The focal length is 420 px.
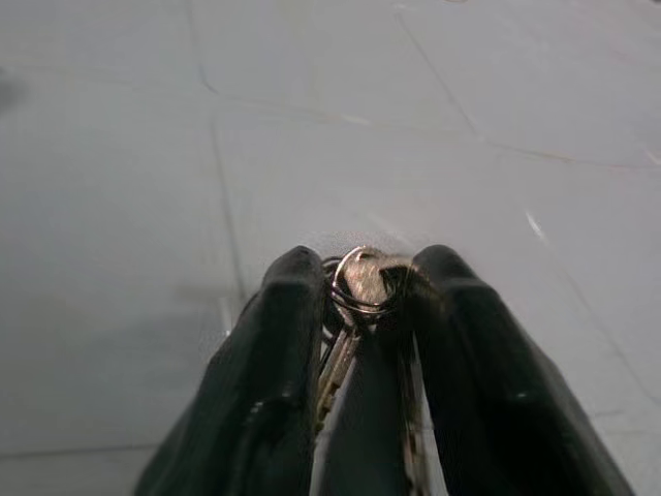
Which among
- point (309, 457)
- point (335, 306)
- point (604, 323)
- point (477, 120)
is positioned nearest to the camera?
point (309, 457)

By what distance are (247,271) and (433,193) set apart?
0.072 meters

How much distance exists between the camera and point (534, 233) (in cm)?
15.0

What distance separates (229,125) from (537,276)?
11.1cm

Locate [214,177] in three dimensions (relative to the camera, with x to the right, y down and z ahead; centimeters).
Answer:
(-3.3, -1.8, 11.7)

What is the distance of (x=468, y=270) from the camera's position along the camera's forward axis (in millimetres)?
85

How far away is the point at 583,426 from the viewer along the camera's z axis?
5.9cm

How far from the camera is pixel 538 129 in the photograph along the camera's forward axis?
7.53 inches

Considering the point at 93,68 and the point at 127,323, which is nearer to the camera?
the point at 127,323

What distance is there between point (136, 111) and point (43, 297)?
0.202 feet

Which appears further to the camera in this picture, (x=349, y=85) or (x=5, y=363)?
(x=349, y=85)

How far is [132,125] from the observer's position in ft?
0.387

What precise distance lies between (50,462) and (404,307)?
0.077m

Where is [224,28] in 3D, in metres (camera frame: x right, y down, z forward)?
(-0.040, -0.083, 0.159)

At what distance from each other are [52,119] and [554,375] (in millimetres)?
129

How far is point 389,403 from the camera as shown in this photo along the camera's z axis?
0.096 meters

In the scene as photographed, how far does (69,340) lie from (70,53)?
0.092 m

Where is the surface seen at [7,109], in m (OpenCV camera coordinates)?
(-0.083, -0.035, 0.107)

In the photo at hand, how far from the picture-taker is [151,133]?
4.67 inches

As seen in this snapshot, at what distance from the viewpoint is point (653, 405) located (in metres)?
0.120

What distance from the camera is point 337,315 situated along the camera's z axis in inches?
4.21

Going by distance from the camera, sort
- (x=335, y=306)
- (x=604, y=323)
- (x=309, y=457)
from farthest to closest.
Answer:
(x=604, y=323) > (x=335, y=306) > (x=309, y=457)

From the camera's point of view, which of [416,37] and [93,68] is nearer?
[93,68]
